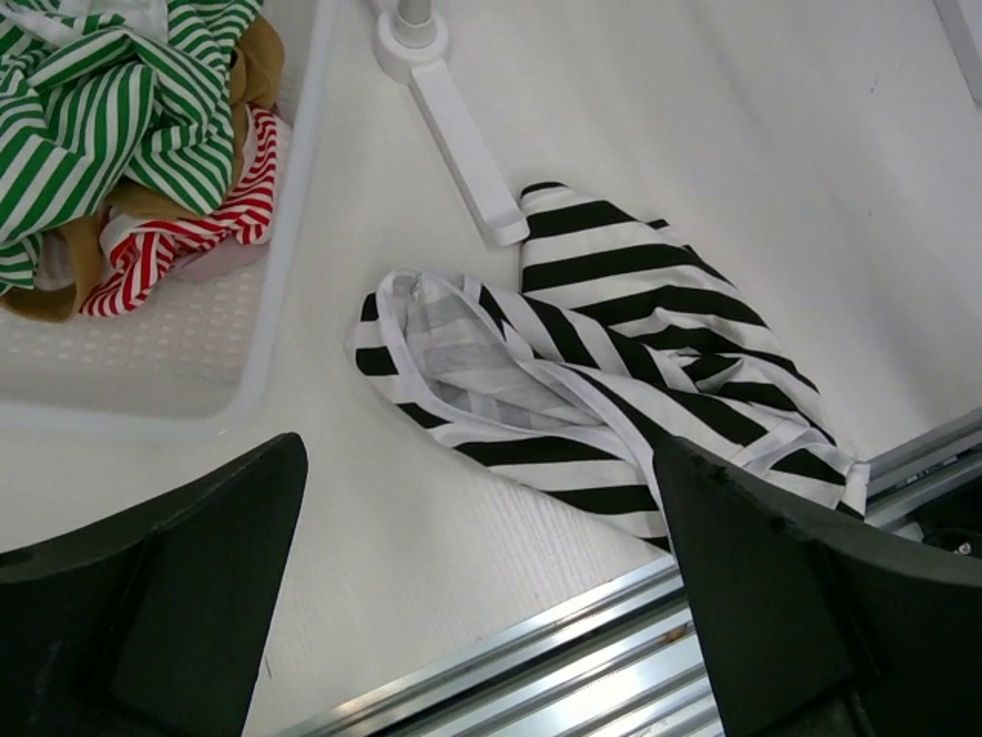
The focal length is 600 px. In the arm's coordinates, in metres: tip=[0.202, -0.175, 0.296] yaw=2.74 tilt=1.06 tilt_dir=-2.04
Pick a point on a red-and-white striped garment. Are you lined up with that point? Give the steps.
Red-and-white striped garment: at (141, 249)
Where the gripper would land, going straight down: (437, 476)
Error right in the image: about -0.181 m
Error up in the image: about 0.127 m
Image right, in the arm's axes = (cos(yaw), sin(yaw)) = (cos(2.74), sin(2.74)) = (-0.920, 0.391)
Image up, in the arm's axes = (-sin(yaw), cos(yaw)) = (-0.391, -0.920)
Move = error right * image right + error up * image up = -0.181 * (-0.920, 0.391) + 0.127 * (-0.391, -0.920) = (0.117, -0.188) m
Target = tip + move = (0.202, -0.175) + (0.117, -0.188) = (0.319, -0.363) m
Length of the move = sqrt(0.117^2 + (-0.188)^2) = 0.221 m
Lined up (within 0.02 m)? 0.221 >= 0.02, so no
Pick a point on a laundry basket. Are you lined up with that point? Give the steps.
Laundry basket: at (175, 369)
Where the gripper would land, going straight down: (437, 476)
Error right in the image: about -0.186 m
Error up in the image: about 0.072 m
Image right, in the arm's axes = (cos(yaw), sin(yaw)) = (cos(2.74), sin(2.74)) = (-0.920, 0.391)
Image up, in the arm's axes = (-sin(yaw), cos(yaw)) = (-0.391, -0.920)
Move = error right * image right + error up * image up = -0.186 * (-0.920, 0.391) + 0.072 * (-0.391, -0.920) = (0.143, -0.139) m
Target = tip + move = (0.202, -0.175) + (0.143, -0.139) = (0.345, -0.314) m
Length of the move = sqrt(0.143^2 + (-0.139)^2) = 0.199 m
Lined up (within 0.02 m)? 0.199 >= 0.02, so no
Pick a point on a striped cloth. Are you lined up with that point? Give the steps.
Striped cloth: at (625, 344)
Where the gripper would land, going straight down: (437, 476)
Error right in the image: about 0.130 m
Error up in the image: about 0.095 m
Image right, in the arm's axes = (cos(yaw), sin(yaw)) = (cos(2.74), sin(2.74)) = (-0.920, 0.391)
Image up, in the arm's axes = (-sin(yaw), cos(yaw)) = (-0.391, -0.920)
Move = error right * image right + error up * image up = 0.130 * (-0.920, 0.391) + 0.095 * (-0.391, -0.920) = (-0.157, -0.037) m
Target = tip + move = (0.202, -0.175) + (-0.157, -0.037) = (0.045, -0.212) m
Length of the move = sqrt((-0.157)^2 + (-0.037)^2) = 0.161 m
Lined up (within 0.02 m)? 0.161 >= 0.02, so no
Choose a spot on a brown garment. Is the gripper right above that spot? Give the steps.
Brown garment: at (56, 306)
Where the gripper would land, going straight down: (437, 476)
Error right in the image: about -0.241 m
Error up in the image: about 0.099 m
Image right, in the arm's axes = (cos(yaw), sin(yaw)) = (cos(2.74), sin(2.74)) = (-0.920, 0.391)
Image up, in the arm's axes = (-sin(yaw), cos(yaw)) = (-0.391, -0.920)
Move = error right * image right + error up * image up = -0.241 * (-0.920, 0.391) + 0.099 * (-0.391, -0.920) = (0.183, -0.185) m
Target = tip + move = (0.202, -0.175) + (0.183, -0.185) = (0.385, -0.360) m
Length of the move = sqrt(0.183^2 + (-0.185)^2) = 0.260 m
Lined up (within 0.02 m)? 0.260 >= 0.02, so no
